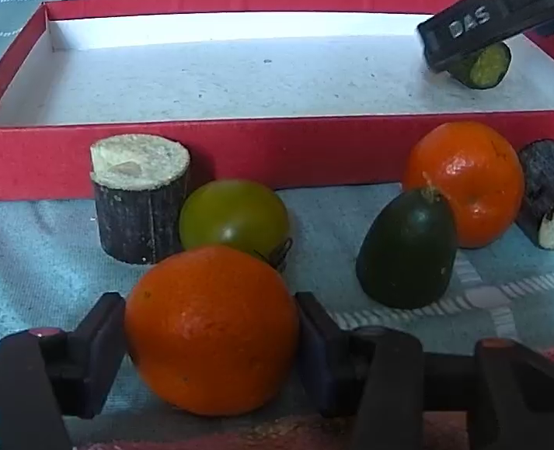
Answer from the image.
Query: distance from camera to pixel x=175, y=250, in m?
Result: about 0.191m
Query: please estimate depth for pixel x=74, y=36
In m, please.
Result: about 0.340m
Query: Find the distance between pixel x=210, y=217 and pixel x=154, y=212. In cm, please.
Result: about 2.0cm
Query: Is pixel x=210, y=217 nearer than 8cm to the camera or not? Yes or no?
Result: no
